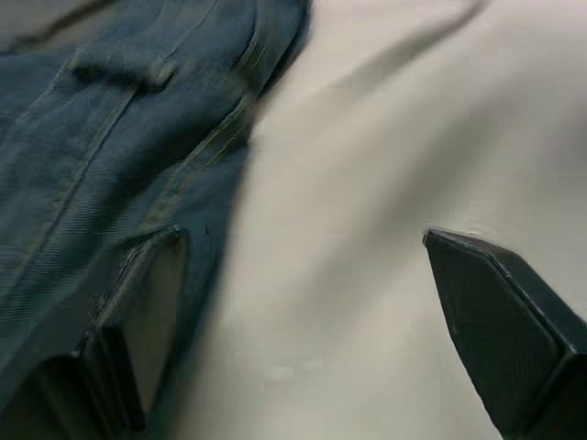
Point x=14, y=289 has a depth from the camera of 11.1 cm.
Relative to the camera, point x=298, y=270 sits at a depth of 13.6 cm.
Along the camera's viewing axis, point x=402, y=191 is 15.5 cm out.
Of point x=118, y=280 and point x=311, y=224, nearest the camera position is point x=118, y=280.
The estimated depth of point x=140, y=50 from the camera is 18.1 cm.
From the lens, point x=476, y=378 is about 7.7 cm away.
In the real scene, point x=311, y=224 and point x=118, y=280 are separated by 9.3 cm, point to point.
